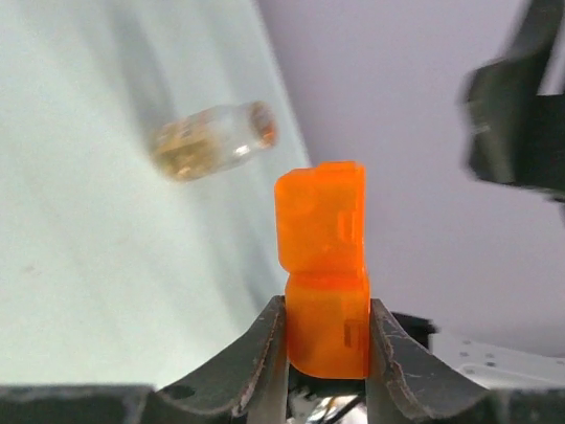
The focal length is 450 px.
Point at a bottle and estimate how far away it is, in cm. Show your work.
Pixel: (204, 143)
Edges: (154, 160), (275, 120)
Apparent size = sqrt((275 - 154)^2 + (160 - 120)^2) = 127 px
Real size ≈ 10.4 cm
Depth = focal length * real size / apparent size = 450 * 10.4 / 127 = 36.9 cm
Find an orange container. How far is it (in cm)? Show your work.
Pixel: (318, 193)
Edges: (319, 166), (327, 378)
Apparent size = sqrt((327 - 319)^2 + (378 - 166)^2) = 212 px
Real size ≈ 5.7 cm
Depth = focal length * real size / apparent size = 450 * 5.7 / 212 = 12.1 cm
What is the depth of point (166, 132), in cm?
36.6
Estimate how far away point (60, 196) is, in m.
0.282
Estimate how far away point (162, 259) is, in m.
0.356
